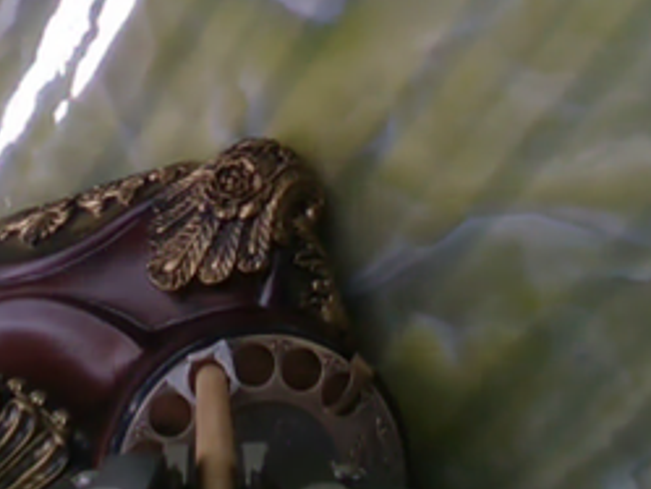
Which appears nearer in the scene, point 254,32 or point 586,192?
point 586,192

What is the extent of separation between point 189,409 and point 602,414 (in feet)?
0.428

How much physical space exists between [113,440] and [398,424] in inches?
3.22

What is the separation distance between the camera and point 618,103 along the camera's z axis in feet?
1.138

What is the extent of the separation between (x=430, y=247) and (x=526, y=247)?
3.2 centimetres

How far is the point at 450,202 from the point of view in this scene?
0.380 metres

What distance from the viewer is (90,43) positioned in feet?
1.412

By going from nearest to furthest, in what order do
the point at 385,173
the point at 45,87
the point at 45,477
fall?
1. the point at 45,477
2. the point at 385,173
3. the point at 45,87

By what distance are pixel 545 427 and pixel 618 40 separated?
0.124 m

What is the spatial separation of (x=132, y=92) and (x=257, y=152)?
2.88 inches

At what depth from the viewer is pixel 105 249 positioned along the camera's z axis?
384mm

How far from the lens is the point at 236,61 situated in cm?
40.3

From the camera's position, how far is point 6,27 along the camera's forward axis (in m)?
0.448

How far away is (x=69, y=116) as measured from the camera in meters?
0.444

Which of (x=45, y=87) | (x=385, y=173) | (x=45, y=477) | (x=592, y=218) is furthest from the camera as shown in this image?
(x=45, y=87)

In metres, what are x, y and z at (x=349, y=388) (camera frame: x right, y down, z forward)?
(0.006, 0.040, 0.337)

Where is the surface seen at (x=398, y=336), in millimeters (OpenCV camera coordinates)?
(24, 30, 401)

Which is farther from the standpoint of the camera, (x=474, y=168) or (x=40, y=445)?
(x=474, y=168)

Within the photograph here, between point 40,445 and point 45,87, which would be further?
point 45,87

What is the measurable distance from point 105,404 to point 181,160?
0.107 metres

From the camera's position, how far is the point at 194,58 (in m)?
0.411

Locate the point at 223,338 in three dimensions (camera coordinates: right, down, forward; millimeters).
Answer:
(-30, 27, 343)

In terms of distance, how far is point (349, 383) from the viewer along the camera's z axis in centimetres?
33.7
